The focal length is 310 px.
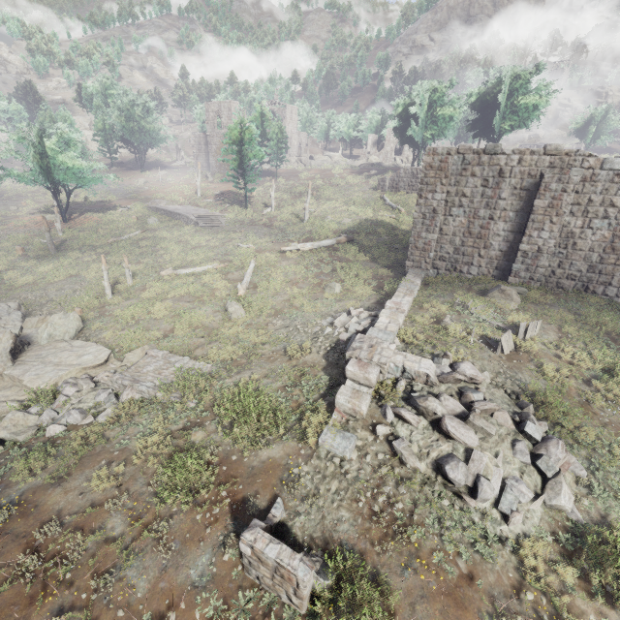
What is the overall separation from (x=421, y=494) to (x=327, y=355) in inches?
208

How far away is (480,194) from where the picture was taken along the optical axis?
1489 cm

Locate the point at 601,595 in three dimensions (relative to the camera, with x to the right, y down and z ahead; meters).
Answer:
(5.39, 5.28, 5.74)

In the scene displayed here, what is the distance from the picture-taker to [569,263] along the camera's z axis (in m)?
14.4

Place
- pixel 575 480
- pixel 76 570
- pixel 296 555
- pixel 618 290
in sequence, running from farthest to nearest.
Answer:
1. pixel 618 290
2. pixel 575 480
3. pixel 76 570
4. pixel 296 555

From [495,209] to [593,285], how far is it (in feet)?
18.4

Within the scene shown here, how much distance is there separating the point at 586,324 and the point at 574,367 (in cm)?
357

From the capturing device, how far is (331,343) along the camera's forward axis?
1172 cm

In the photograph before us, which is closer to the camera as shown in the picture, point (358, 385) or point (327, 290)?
point (358, 385)

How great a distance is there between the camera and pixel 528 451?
7.22m

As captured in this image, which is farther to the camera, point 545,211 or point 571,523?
point 545,211

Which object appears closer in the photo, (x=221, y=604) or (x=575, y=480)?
(x=221, y=604)

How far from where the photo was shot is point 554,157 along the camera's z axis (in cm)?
1321

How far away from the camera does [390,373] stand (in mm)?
9352

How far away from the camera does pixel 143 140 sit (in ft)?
194

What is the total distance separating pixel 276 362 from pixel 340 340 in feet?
8.48

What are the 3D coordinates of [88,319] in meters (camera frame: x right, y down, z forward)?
(-10.77, 0.45, 15.09)

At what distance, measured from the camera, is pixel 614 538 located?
621 cm

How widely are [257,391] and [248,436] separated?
130cm

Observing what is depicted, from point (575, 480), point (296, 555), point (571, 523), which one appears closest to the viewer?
point (296, 555)

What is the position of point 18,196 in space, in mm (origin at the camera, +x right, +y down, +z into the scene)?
(-43578, -17040, 46406)

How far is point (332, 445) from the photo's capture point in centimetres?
763

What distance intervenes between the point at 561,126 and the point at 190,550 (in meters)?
109
